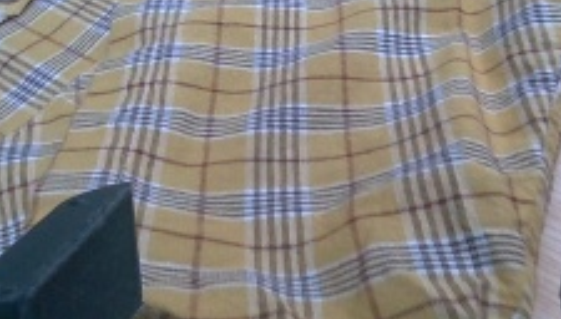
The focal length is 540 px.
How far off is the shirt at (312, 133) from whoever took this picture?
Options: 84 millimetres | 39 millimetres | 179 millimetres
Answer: 179 millimetres
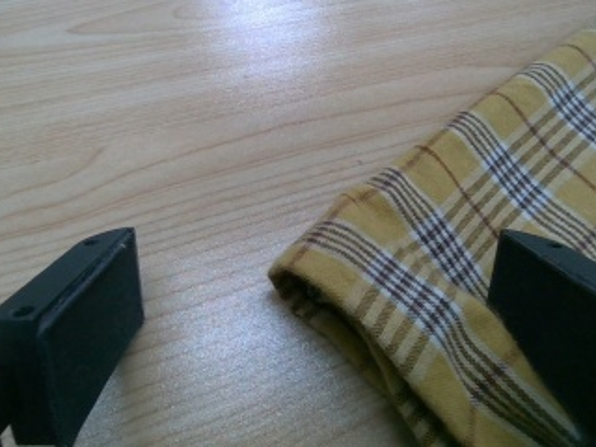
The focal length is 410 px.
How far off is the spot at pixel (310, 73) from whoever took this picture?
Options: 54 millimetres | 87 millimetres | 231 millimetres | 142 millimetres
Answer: 142 millimetres
